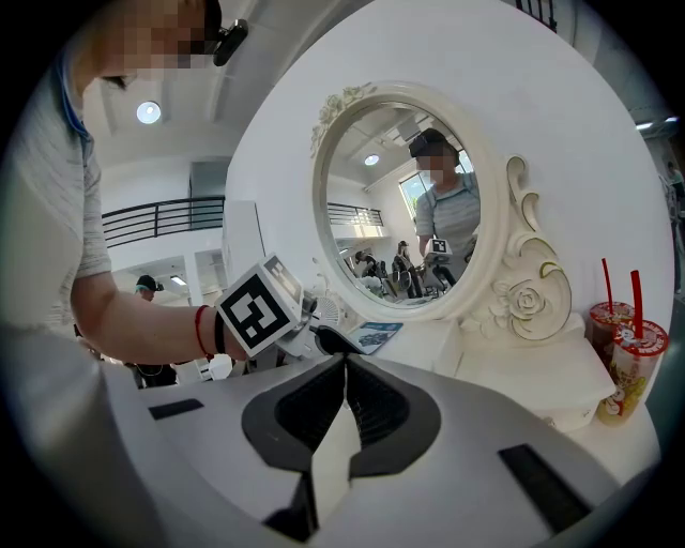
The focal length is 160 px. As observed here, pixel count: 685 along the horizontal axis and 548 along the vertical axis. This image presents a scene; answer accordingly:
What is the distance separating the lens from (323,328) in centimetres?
21.0

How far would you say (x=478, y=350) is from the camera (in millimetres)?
247

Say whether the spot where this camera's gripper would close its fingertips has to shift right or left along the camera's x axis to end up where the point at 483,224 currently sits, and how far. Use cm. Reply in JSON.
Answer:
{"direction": "right", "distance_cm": 25.0}

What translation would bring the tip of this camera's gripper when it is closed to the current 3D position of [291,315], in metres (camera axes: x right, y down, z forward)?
(-0.039, -0.019, 0.023)

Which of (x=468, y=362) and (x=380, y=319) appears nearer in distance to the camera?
(x=468, y=362)

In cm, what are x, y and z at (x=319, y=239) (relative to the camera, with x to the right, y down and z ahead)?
(-9.2, -12.2, 54.1)

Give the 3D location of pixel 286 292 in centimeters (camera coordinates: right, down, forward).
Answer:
(-5.6, 1.7, 14.5)

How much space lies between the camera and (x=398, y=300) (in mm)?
414

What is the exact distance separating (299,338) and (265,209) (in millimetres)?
1166

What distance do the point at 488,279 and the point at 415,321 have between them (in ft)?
0.57

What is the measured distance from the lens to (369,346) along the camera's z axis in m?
0.30

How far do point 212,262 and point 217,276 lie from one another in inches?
12.93

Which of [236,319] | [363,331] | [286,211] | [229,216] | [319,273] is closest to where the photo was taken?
[236,319]

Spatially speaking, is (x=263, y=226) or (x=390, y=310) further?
(x=263, y=226)

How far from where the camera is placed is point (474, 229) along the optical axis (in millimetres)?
259

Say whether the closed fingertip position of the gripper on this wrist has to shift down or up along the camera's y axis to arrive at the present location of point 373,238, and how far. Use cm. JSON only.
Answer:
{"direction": "up", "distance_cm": 16.1}

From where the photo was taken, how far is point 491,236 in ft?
0.70

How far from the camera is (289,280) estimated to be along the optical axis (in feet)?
0.56

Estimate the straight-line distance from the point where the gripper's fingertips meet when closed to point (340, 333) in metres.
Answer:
0.12

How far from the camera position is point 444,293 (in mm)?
316

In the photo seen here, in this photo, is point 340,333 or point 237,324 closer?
point 237,324

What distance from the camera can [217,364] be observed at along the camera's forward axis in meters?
0.83

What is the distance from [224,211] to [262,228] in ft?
1.21

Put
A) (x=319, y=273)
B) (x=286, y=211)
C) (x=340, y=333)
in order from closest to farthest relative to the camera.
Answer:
1. (x=340, y=333)
2. (x=319, y=273)
3. (x=286, y=211)

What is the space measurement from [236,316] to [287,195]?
2.715ft

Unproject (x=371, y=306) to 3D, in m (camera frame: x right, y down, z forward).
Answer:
(0.072, 0.090, 0.447)

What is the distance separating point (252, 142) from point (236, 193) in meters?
0.91
